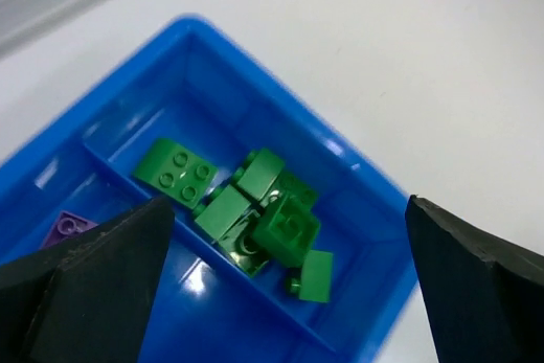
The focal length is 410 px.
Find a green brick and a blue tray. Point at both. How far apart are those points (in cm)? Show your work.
Green brick: pixel (173, 169), depth ≈ 26.1 cm
Blue tray: pixel (229, 340), depth ≈ 26.3 cm
Difference in the image plane ≈ 11.6 cm
Depth difference = 26.3 - 26.1 = 0.2 cm
Distance = sqrt(difference in the image plane^2 + depth difference^2) = sqrt(11.6^2 + 0.2^2) = 11.6 cm
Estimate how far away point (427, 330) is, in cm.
31.5
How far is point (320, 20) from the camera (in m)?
0.360
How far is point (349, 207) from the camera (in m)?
0.274
